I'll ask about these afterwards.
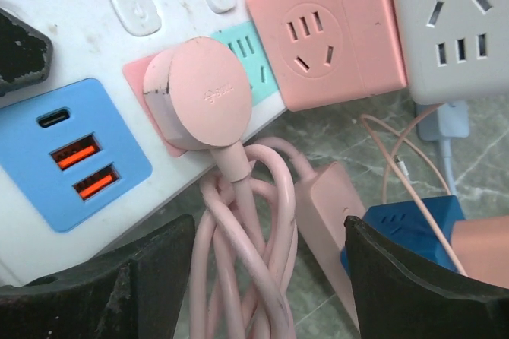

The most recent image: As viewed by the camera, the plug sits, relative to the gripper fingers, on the right.
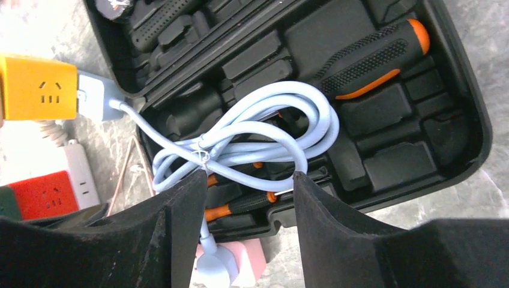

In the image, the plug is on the left.
